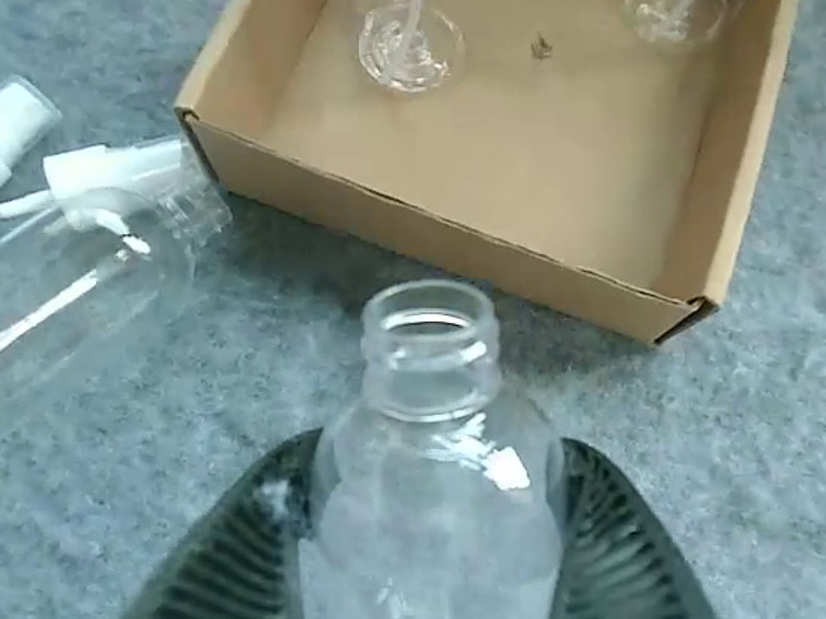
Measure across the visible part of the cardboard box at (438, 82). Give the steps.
True size ≈ 15.4 cm
Edges: (217, 27), (762, 163)
Size in pixels = √((762 − 217)² + (163 − 27)²) = 562 px
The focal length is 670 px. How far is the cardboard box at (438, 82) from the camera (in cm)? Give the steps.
Depth = focal length × true size / size in pixels = 670 × 15.4 / 562 = 18.4 cm
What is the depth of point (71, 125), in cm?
22.3
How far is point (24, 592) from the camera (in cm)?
18.1
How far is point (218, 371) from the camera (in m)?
0.20
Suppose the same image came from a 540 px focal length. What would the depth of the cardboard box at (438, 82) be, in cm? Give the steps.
Depth = focal length × true size / size in pixels = 540 × 15.4 / 562 = 14.8 cm
